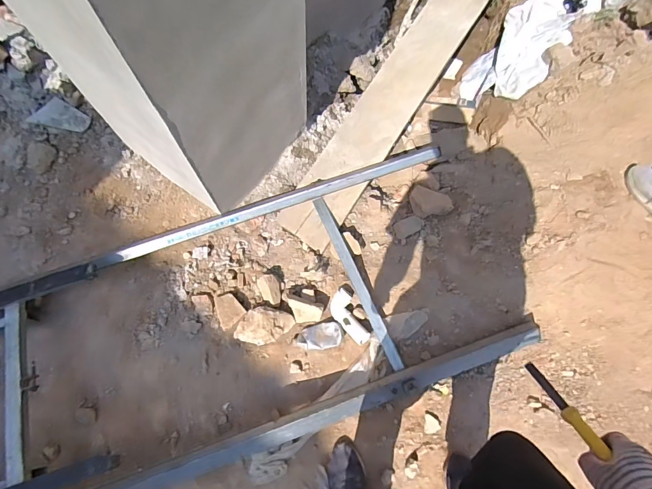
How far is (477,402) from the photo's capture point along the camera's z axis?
1168 mm

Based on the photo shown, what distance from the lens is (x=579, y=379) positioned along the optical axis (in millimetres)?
1170

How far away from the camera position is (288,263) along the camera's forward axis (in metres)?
1.370

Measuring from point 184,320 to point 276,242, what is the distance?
16.43 inches

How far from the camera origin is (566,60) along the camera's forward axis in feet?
5.107

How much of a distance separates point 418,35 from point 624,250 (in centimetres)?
115.2

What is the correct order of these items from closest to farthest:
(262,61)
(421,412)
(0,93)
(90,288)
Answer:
(262,61), (421,412), (90,288), (0,93)

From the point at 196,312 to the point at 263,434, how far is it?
1.532ft

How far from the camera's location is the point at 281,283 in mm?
1338

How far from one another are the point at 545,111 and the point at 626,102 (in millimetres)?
285

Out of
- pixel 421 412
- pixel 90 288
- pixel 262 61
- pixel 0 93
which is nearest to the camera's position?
pixel 262 61

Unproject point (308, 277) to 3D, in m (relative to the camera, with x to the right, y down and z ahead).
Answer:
(-0.064, 0.122, 1.359)

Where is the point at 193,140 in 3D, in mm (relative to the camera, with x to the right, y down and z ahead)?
(-349, -275, 983)

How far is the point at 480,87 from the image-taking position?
70.70 inches

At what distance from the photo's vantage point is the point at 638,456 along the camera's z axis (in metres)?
0.427

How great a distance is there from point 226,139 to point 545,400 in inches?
49.90

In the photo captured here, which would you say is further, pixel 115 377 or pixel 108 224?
pixel 108 224

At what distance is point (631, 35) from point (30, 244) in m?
2.502

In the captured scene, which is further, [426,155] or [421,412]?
[426,155]

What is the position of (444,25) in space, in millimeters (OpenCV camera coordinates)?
(511, -949, 1611)

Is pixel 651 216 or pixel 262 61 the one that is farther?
pixel 651 216

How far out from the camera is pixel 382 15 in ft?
6.621

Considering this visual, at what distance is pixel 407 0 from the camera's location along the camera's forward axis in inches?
78.76
